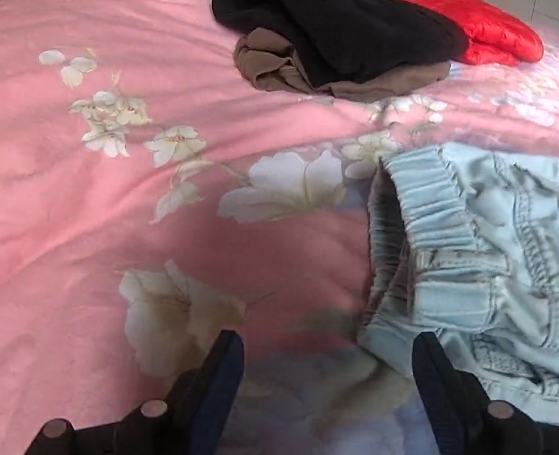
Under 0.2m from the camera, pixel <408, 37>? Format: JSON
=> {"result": false}
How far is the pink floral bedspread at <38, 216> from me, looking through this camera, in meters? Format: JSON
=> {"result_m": 0.197}
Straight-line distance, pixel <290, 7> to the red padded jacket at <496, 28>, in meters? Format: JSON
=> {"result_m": 0.328}
